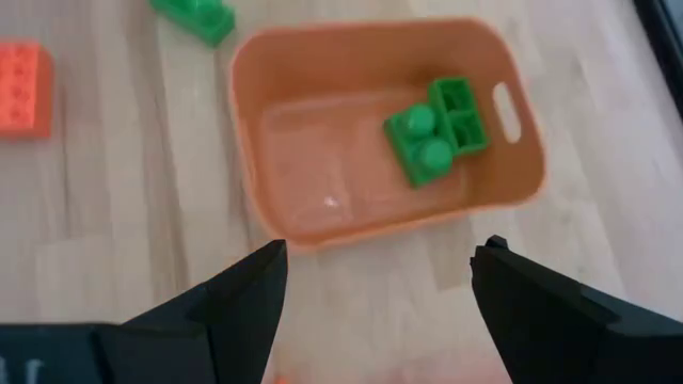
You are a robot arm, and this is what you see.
Q: With a barrier placed midway between the small green block at (x=423, y=150) and the orange block at (x=27, y=73), which side of it in the image, left or right, would the arm reach to grab the small green block at (x=423, y=150)?
A: right
Q: Printing this photo line by line beginning at the top, would the orange block at (x=27, y=73) start printing later than the small green block at (x=423, y=150)?
A: no
Q: To separate the small green block at (x=423, y=150) from the gripper, is it good advice to move the small green block at (x=423, y=150) toward the camera image's left?
A: no
Q: Ranking the objects by how close they appear to the image's bottom edge, closest first, does the orange block at (x=27, y=73) rank above the small green block at (x=423, y=150)?
A: no
